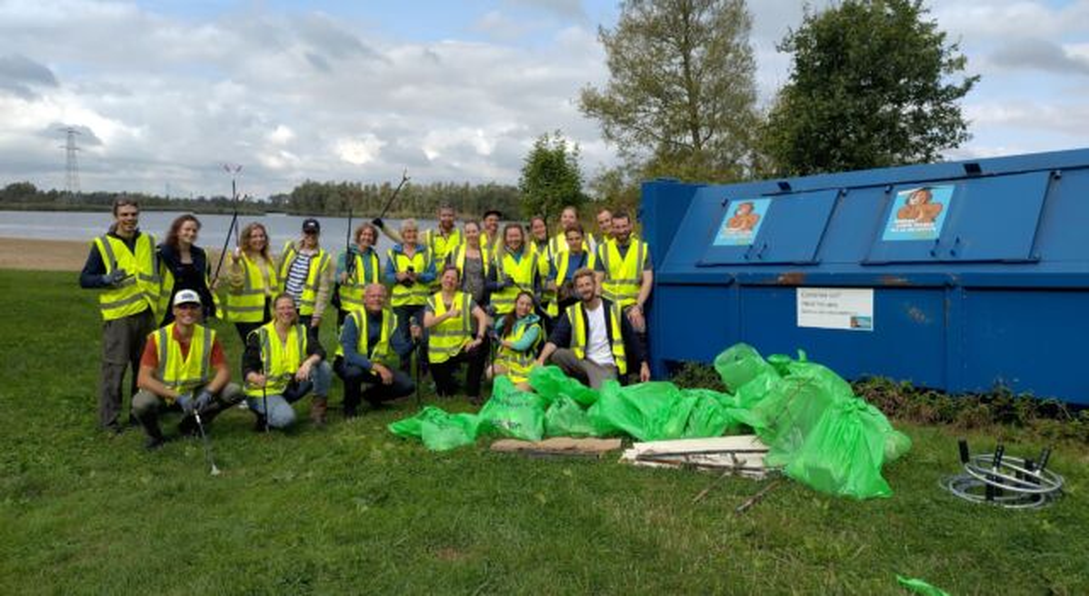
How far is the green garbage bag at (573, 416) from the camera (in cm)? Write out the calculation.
Endpoints: (545, 428), (595, 428)
Real size ≈ 33.2 cm
Size in the image = 595 - 545 = 50 px
Focal length ≈ 800 px
Depth = focal length * real size / size in the image = 800 * 33.2 / 50 = 531.2 cm
